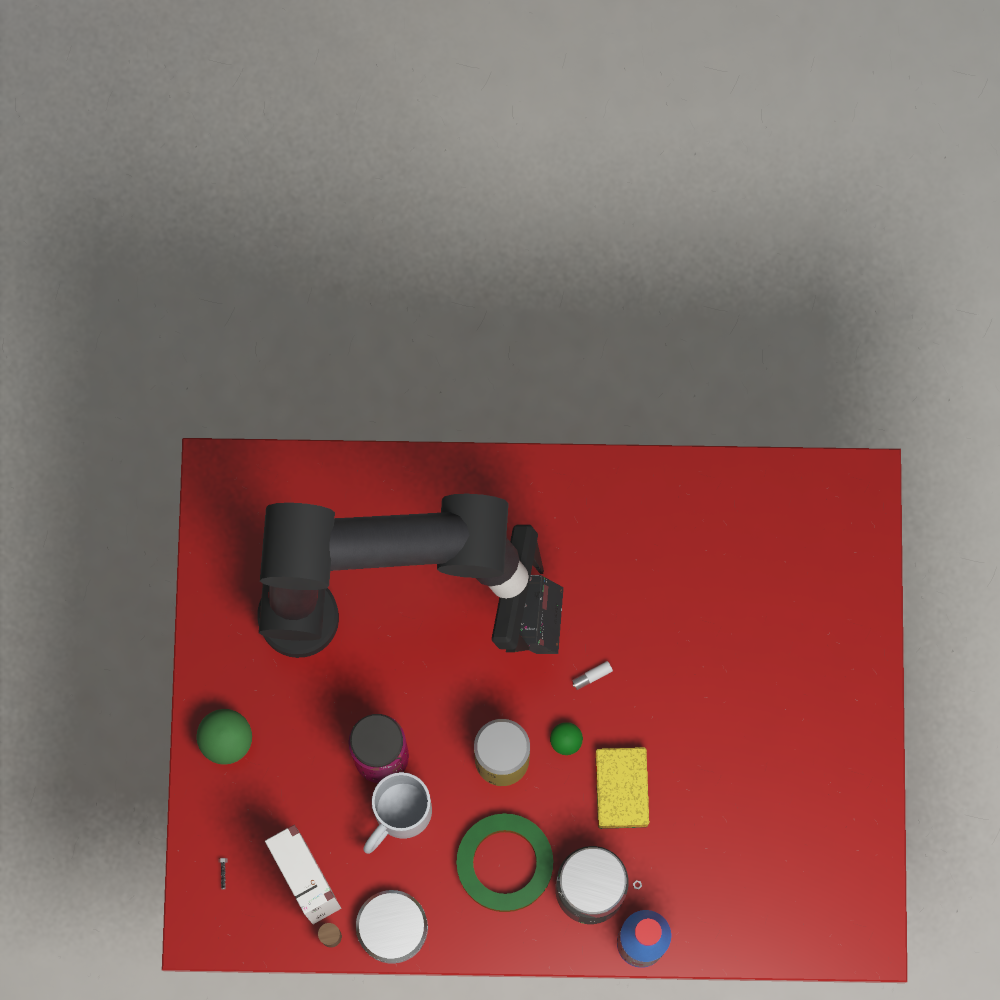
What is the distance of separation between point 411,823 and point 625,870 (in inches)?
11.07

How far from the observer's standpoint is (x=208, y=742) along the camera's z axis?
3625 millimetres

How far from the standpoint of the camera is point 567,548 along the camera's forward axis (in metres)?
3.736

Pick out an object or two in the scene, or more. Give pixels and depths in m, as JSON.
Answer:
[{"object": "jar", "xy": [378, 747], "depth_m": 3.531}, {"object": "cylinder", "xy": [329, 935], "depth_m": 3.591}]

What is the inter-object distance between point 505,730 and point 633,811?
19.6cm

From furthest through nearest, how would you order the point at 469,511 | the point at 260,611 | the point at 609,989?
the point at 609,989 > the point at 260,611 > the point at 469,511

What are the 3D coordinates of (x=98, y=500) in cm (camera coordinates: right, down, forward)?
(-59.8, 0.1, 452.5)

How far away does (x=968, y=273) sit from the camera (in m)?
4.597

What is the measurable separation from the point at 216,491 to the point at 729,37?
53.46 inches

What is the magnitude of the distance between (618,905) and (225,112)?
1640mm

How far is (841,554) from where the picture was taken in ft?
12.251

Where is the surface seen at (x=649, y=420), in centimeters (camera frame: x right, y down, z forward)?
(22.4, -11.9, 455.0)

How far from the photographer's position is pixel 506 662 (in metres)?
3.706

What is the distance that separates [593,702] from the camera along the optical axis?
12.125ft

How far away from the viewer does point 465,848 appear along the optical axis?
11.924ft

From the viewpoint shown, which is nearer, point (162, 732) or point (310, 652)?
point (310, 652)

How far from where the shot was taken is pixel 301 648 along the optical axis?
3674 millimetres

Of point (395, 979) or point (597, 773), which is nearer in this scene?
point (597, 773)
